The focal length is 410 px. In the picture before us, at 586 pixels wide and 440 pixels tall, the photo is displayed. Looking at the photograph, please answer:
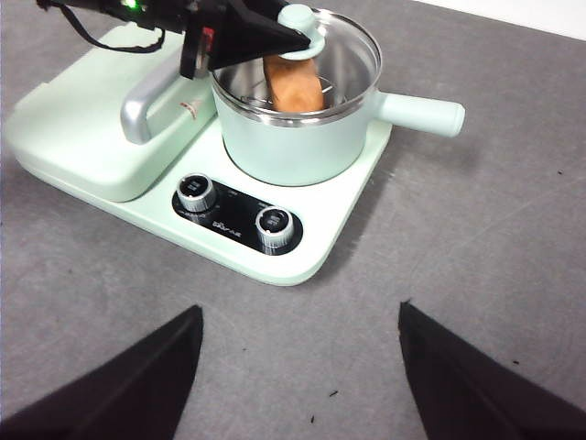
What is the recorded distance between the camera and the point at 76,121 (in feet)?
1.348

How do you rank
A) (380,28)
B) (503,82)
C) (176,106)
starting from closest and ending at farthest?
1. (176,106)
2. (503,82)
3. (380,28)

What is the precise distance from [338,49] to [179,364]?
371mm

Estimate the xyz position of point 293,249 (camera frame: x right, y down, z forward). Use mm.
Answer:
(-6, 28, 368)

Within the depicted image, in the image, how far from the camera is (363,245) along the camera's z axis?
17.09 inches

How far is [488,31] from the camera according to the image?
641mm

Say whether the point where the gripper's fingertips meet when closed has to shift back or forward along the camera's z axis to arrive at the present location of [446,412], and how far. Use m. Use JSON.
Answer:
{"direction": "back", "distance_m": 0.031}

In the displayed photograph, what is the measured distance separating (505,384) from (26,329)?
43.3 cm

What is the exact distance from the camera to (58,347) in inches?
14.85

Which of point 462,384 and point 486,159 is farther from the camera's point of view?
point 486,159

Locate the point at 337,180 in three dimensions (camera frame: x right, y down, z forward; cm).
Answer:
(3.7, -3.8, 41.2)

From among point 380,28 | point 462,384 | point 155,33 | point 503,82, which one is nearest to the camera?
point 462,384

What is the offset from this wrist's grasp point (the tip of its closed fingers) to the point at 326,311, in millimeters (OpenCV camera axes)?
(24, 59, 272)

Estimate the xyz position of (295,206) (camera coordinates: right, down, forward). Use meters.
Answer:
(-0.005, -0.011, 0.395)

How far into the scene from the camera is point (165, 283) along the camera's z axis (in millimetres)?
412

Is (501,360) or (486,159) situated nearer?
(501,360)

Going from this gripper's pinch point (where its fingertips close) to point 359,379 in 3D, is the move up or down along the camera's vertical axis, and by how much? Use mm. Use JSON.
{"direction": "down", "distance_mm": 111}

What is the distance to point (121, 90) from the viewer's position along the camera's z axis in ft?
1.426

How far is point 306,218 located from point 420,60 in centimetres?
35.7

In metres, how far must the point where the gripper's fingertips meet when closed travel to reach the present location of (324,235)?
0.256

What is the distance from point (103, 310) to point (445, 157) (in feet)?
1.352

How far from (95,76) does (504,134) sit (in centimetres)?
48.5

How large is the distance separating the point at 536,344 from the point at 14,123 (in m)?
0.543

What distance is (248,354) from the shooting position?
1.222 ft

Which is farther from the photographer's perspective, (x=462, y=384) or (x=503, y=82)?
(x=503, y=82)

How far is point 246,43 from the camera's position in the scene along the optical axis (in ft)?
1.090

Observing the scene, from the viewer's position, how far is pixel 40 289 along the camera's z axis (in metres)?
0.409
